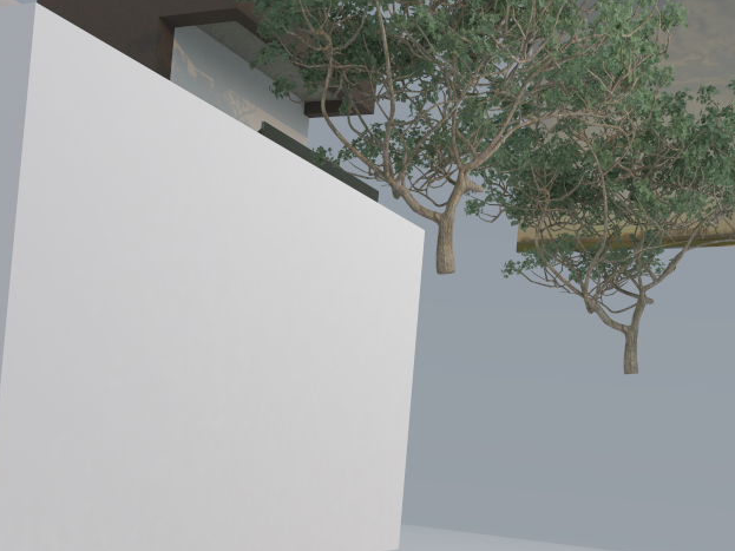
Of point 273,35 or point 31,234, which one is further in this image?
point 273,35

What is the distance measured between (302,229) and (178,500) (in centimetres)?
184

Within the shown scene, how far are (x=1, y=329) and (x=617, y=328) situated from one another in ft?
41.9

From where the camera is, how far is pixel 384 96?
10912 millimetres

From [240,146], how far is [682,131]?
9609 millimetres

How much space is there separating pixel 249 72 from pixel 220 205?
8.51 meters

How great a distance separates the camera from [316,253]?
20.4 ft

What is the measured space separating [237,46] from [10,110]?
9.10 meters

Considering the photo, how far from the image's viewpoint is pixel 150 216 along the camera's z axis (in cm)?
469

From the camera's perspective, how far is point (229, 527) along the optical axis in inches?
209

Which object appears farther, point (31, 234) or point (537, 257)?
point (537, 257)

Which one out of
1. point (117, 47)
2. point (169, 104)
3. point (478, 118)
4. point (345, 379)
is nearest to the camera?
point (169, 104)

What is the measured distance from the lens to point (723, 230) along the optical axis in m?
20.1

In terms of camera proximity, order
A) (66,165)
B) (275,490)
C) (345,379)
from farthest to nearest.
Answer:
(345,379) > (275,490) > (66,165)

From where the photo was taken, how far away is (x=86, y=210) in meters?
4.29

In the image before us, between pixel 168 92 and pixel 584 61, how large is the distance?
21.5 feet

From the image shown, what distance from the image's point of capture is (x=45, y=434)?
13.3ft

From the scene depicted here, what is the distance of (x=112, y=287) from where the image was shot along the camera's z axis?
175 inches

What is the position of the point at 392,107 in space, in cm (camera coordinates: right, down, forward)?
(21, -143, 922)

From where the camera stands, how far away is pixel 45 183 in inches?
160

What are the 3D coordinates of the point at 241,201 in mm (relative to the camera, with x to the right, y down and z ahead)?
(-650, -378, 5413)

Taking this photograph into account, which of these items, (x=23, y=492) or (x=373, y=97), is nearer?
(x=23, y=492)

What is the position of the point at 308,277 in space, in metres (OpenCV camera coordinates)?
(-0.35, 0.02, 6.12)
